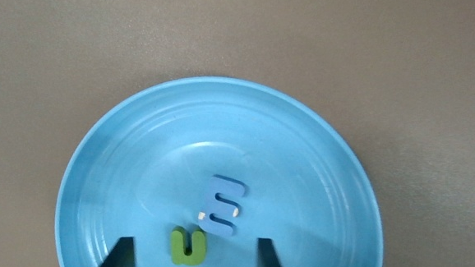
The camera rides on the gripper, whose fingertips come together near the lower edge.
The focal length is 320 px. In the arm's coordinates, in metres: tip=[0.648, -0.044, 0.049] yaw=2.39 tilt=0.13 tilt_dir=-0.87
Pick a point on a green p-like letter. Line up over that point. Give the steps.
Green p-like letter: at (191, 255)
Spot straight below the gripper: (207, 234)
Gap right in the image ≈ -0.011 m
Gap up in the image ≈ -0.014 m
Image right, in the arm's axes = (cos(yaw), sin(yaw)) = (cos(2.39), sin(2.39)) = (-0.731, 0.683)
Image up, in the arm's axes = (-sin(yaw), cos(yaw)) = (-0.683, -0.731)
Move = gap right * image right + gap up * image up = -0.011 * (-0.731, 0.683) + (-0.014) * (-0.683, -0.731) = (0.018, 0.003) m
Goal = tip + move = (0.648, -0.044) + (0.018, 0.003) = (0.666, -0.041) m
Distance to move = sqrt(0.018^2 + 0.003^2) = 0.018 m
Lined up before the move (within 0.02 m)? 0.018 < 0.02, so yes
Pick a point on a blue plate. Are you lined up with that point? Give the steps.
Blue plate: at (138, 175)
Spot straight below the gripper: (207, 234)
Gap right in the image ≈ -0.045 m
Gap up in the image ≈ 0.038 m
Image right, in the arm's axes = (cos(yaw), sin(yaw)) = (cos(2.39), sin(2.39)) = (-0.731, 0.683)
Image up, in the arm's axes = (-sin(yaw), cos(yaw)) = (-0.683, -0.731)
Move = gap right * image right + gap up * image up = -0.045 * (-0.731, 0.683) + 0.038 * (-0.683, -0.731) = (0.007, -0.059) m
Goal = tip + move = (0.648, -0.044) + (0.007, -0.059) = (0.655, -0.103) m
Distance to move = sqrt(0.007^2 + (-0.059)^2) = 0.059 m
Lined up (within 0.02 m)? 0.059 >= 0.02, so no
